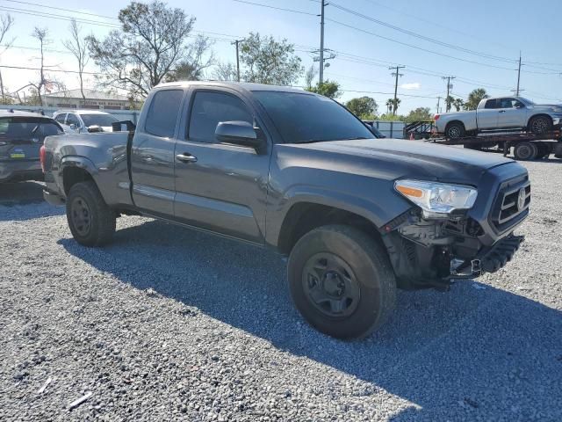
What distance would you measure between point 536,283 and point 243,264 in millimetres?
2985

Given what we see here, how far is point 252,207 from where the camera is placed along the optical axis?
3.48m

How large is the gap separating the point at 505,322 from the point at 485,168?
4.66ft

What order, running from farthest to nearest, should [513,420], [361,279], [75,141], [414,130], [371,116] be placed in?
[371,116], [414,130], [75,141], [361,279], [513,420]

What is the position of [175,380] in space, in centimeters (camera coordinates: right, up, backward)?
(-66, -105, -264)

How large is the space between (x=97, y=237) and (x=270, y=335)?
2851mm

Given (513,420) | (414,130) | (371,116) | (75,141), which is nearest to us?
(513,420)

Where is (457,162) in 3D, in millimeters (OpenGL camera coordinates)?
(1184, 326, -2834)

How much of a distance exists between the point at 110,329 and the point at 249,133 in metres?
1.85

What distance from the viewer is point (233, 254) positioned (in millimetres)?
5008

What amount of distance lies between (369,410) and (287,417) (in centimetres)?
47

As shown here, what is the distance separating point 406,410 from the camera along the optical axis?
2406 mm

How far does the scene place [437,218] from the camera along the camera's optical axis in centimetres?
264

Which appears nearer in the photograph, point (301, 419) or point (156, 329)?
point (301, 419)

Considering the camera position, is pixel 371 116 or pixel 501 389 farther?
pixel 371 116

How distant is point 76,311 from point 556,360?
365 cm

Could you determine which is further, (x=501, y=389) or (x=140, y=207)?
(x=140, y=207)

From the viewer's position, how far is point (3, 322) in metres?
3.36

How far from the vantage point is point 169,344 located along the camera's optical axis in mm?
3053

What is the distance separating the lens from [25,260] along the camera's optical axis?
15.7 ft

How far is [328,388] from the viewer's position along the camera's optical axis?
2.60 m

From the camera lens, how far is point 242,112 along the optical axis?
3.73 meters

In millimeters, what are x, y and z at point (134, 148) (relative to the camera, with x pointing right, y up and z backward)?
(-1528, 656, -4426)
